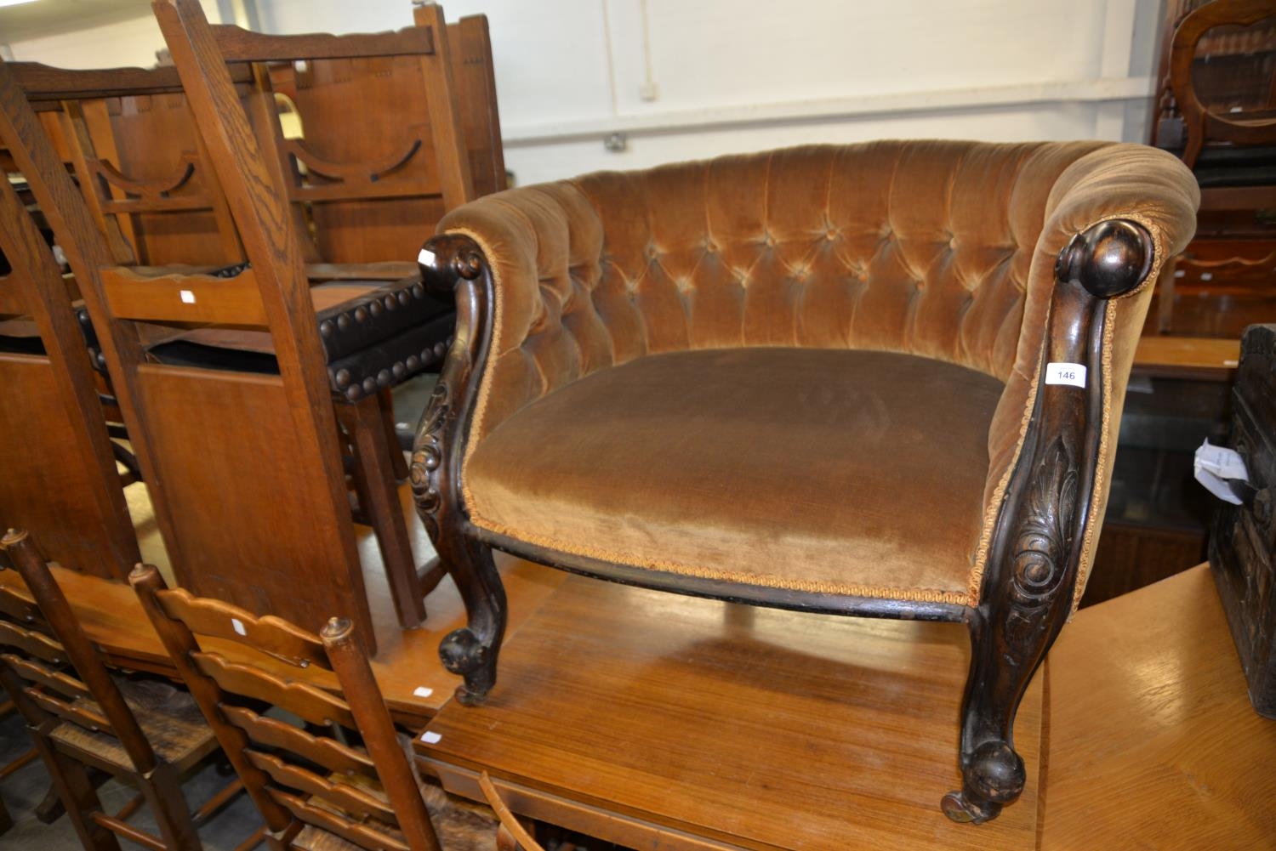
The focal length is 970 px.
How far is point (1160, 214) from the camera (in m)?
0.787
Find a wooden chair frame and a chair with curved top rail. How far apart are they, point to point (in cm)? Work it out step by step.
Wooden chair frame: at (1013, 547), depth: about 84.5 cm
Chair with curved top rail: at (801, 390), depth: about 112.3 cm
Offset across the image: about 20.0 cm
Depth offset = 112.3 - 84.5 = 27.8 cm
Straight-line distance = sqrt(offset across the image^2 + depth offset^2) = sqrt(20.0^2 + 27.8^2) = 34.2 cm
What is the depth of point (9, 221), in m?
1.184
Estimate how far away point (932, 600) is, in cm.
89.4
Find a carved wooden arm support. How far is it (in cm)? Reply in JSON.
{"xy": [1046, 506], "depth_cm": 82.9}
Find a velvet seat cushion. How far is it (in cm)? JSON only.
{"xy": [753, 470], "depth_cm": 95.9}
